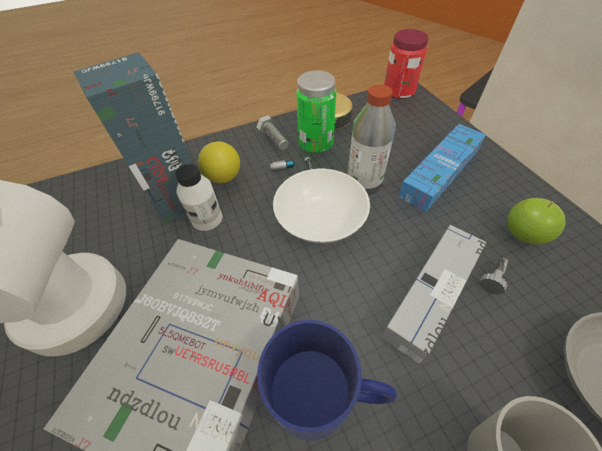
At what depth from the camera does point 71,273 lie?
1.158 feet

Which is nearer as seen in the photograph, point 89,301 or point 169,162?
point 89,301

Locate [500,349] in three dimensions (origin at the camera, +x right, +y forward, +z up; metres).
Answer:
(0.228, 0.362, -0.141)

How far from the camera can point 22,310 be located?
0.295 metres

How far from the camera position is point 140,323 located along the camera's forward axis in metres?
0.334

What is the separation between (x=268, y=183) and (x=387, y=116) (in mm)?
219

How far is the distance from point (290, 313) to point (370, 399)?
0.126 m

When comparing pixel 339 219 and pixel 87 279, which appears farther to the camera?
pixel 339 219

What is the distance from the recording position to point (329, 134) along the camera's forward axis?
549 millimetres

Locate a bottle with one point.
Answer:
(198, 198)

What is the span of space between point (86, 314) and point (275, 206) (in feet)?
0.860

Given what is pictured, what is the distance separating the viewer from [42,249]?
303 mm

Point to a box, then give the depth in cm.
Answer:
(139, 125), 37.1 cm

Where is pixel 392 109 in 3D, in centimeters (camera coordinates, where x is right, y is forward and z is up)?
(18.8, 65.2, 23.9)

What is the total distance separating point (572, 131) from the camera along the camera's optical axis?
2.324 feet

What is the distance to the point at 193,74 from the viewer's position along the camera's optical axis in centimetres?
242.0

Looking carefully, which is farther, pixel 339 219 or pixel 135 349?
pixel 339 219

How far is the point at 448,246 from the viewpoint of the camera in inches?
15.86

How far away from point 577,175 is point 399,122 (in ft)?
1.514
